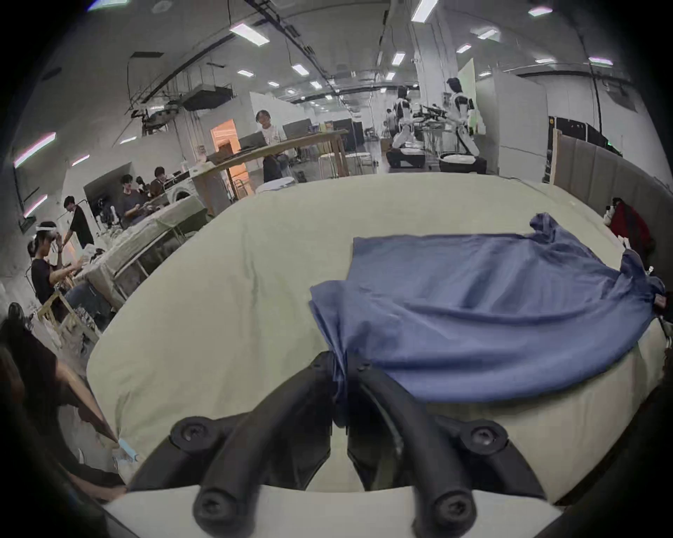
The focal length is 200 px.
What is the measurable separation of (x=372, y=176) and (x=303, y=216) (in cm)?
51.5

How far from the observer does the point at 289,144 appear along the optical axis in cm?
150.7

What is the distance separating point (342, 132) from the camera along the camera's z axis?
1.476 m

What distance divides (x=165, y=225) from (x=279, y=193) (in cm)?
106.1

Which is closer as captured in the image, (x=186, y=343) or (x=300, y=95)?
(x=186, y=343)

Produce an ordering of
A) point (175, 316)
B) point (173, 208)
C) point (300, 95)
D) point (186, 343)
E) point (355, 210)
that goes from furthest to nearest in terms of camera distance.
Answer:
point (300, 95)
point (173, 208)
point (355, 210)
point (175, 316)
point (186, 343)

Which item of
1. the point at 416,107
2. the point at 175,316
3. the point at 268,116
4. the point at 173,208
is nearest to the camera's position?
the point at 175,316

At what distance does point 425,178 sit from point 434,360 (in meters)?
0.872

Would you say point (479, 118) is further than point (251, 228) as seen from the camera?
Yes

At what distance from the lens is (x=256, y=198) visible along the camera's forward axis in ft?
3.233

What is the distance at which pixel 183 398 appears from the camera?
17.9 centimetres

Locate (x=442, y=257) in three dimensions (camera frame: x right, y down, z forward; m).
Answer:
(0.165, -0.020, 0.286)

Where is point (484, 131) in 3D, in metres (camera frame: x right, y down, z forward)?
(2.396, -2.251, 2.131)

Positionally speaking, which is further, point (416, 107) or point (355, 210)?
point (416, 107)

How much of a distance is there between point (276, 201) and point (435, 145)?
3.572 metres

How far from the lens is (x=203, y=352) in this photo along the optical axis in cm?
24.1

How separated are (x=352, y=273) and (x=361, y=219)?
232 mm

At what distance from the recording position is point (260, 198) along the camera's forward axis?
3.170 ft

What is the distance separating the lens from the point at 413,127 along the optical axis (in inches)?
108.54

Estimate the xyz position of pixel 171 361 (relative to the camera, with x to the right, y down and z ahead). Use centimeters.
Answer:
(-27.0, 15.0, 22.8)

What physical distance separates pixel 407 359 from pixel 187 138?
26.704ft

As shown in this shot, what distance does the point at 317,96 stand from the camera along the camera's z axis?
5769mm

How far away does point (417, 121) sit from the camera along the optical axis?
258.4 cm
